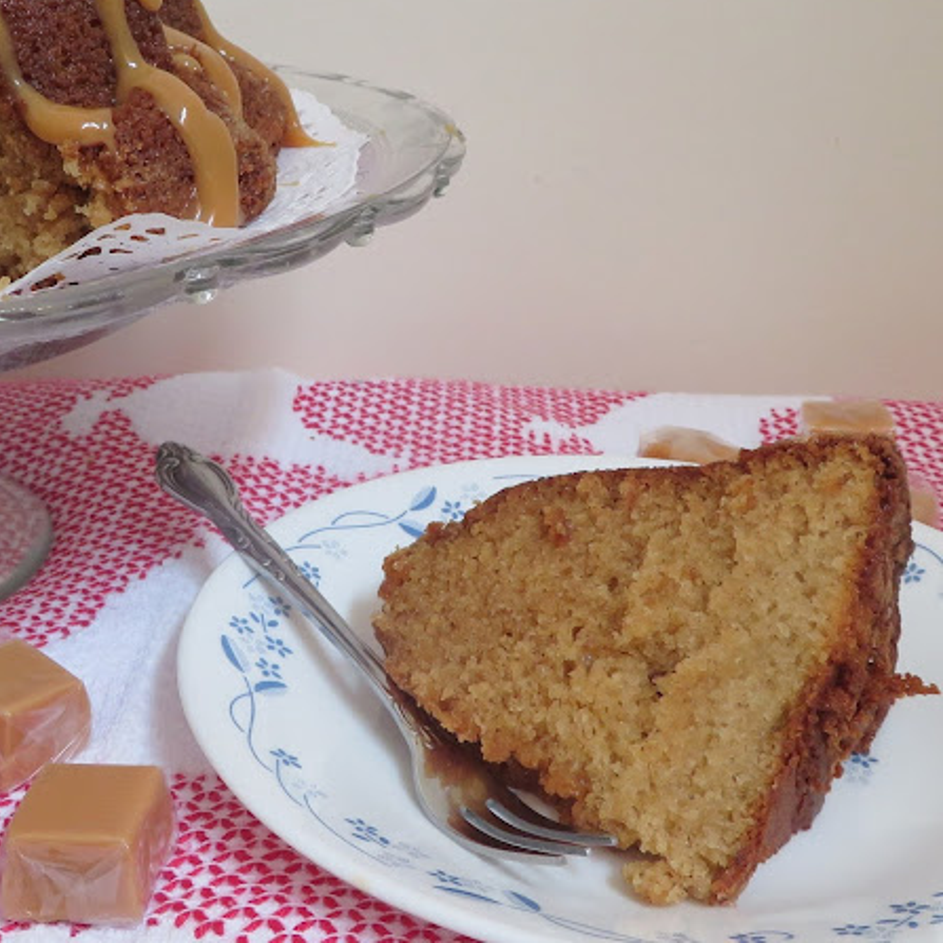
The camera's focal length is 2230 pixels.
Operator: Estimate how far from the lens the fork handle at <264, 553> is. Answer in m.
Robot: 0.42 meters
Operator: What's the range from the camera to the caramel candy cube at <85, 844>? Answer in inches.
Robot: 14 inches
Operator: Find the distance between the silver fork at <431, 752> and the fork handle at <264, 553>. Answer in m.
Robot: 0.06 meters
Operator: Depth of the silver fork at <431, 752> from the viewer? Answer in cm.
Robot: 38 centimeters
